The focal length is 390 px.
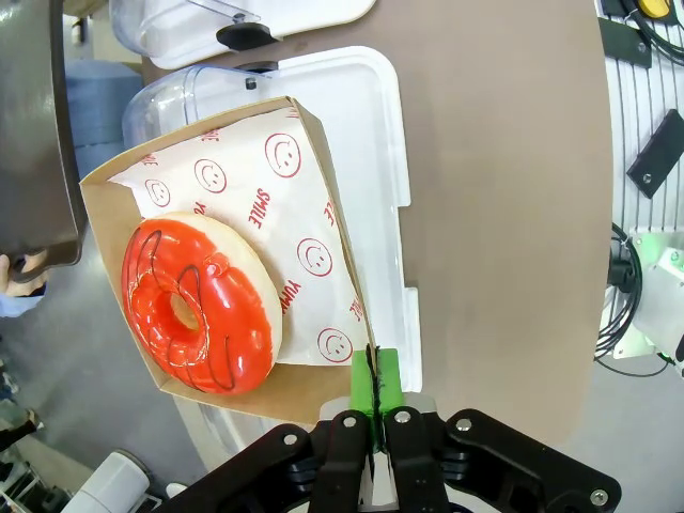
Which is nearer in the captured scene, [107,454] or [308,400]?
[308,400]

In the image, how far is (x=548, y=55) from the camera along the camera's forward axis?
1.131ft

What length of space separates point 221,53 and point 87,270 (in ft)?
6.400

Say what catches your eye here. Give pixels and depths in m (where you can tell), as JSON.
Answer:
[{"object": "red-glazed ring donut", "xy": [201, 302]}, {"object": "brown cardboard tray", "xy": [268, 401], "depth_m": 0.186}]

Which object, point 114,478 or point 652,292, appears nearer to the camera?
point 652,292

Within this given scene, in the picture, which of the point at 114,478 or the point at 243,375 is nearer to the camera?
the point at 243,375

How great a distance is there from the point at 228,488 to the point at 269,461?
14 mm

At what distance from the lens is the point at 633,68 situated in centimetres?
42.0

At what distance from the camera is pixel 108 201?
6.91 inches

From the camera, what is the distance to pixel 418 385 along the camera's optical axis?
19.58 inches

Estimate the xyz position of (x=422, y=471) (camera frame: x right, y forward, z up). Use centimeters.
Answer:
(1.9, 7.9, -4.8)

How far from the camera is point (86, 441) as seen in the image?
2.605 m

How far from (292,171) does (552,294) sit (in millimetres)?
412

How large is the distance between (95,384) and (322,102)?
2.659 meters

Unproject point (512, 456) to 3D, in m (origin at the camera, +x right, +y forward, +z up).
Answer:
(0.043, 0.083, -0.049)

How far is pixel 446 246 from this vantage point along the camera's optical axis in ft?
1.469

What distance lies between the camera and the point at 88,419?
2434mm

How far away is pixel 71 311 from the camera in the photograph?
6.645 feet
